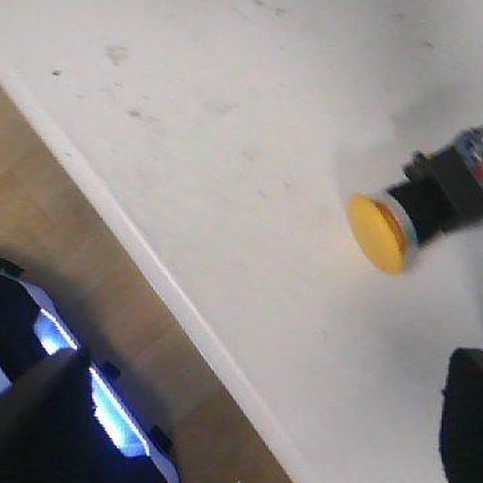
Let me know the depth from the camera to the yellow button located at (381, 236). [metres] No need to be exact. 0.29
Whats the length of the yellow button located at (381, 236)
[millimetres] 40
